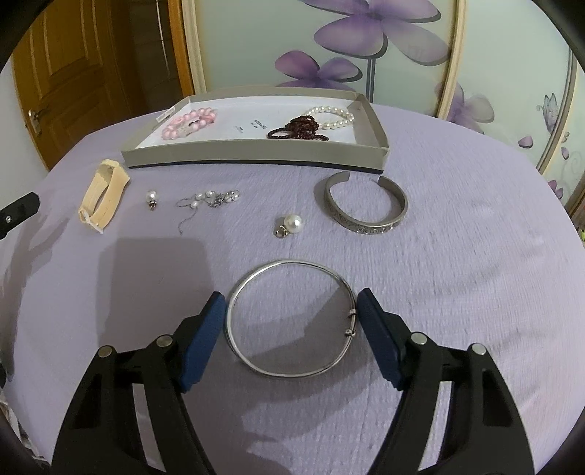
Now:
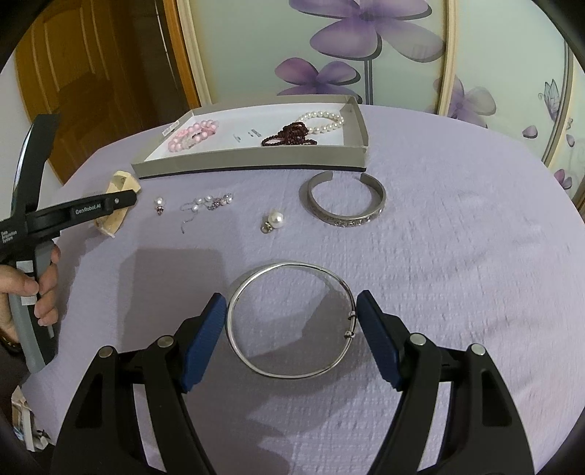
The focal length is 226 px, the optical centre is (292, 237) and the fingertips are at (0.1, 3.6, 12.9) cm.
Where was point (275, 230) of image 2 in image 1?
[291, 235]
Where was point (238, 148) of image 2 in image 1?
[242, 139]
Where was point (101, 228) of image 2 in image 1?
[87, 222]
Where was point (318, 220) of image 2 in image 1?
[339, 226]
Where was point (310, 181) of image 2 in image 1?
[327, 181]
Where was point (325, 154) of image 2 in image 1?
[340, 152]
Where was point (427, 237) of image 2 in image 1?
[447, 249]
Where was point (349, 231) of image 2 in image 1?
[372, 240]
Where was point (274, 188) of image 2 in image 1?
[286, 187]
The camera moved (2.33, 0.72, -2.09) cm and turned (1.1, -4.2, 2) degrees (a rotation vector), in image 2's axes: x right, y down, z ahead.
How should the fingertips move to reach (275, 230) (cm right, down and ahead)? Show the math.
Same point in image 1: (291, 235)
Lens distortion: small
Without the rotation = (291, 235) rotated by (-1.1, 4.2, -2) degrees = (308, 239)
Disparity in x = 308 - 275 = 33 px
Pixels from centre = 308 - 292 = 16 px
Depth = (focal length * move right - pixels from centre * move ahead) / disparity = (226 * 2.33 - 16 * (-2.09)) / 33 = (526.58 - (-33.44)) / 33 = 560.02 / 33 = 17.0 cm
Right of the camera = (x - centre x) * depth / focal length = (275 - 292) * 17.0 / 226 = -1.3 cm
Down from the camera = (y - centre y) * depth / focal length = (230 - 237) * 17.0 / 226 = -0.5 cm
From the fingertips = (right, down, depth) - fingertips = (-1.3, -0.5, 17.0) - (0.1, 3.6, 12.9) = (-1.4, -4.1, 4.1) cm
Between the fingers? no
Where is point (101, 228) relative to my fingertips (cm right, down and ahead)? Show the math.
Same point in image 1: (87, 222)
Lens distortion: too large to triangulate
Depth ≈ 17.6 cm
Right of the camera ≈ -20.3 cm
Down from the camera ≈ -1.0 cm
From the fingertips = (right, down, depth) - fingertips = (-20.3, -1.0, 17.6) - (0.1, 3.6, 12.9) = (-20.4, -4.6, 4.7) cm
Between the fingers? no
